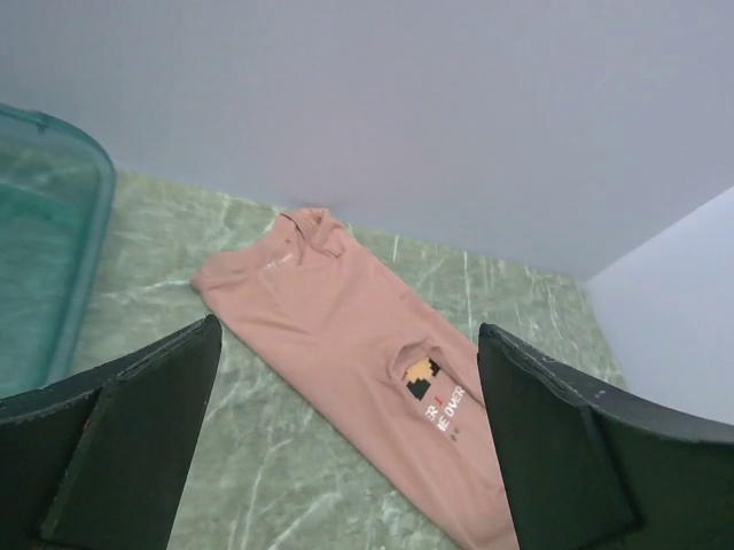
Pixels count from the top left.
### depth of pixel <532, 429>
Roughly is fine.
10 cm, roughly.

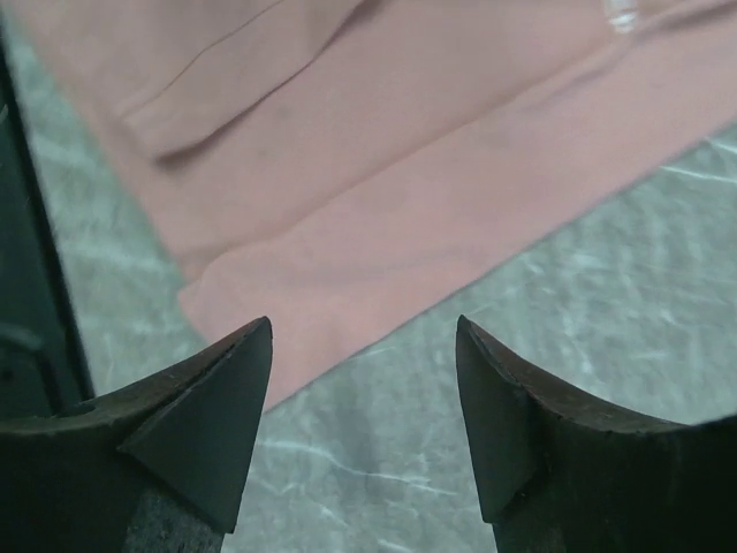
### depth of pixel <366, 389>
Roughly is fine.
27 cm, roughly.

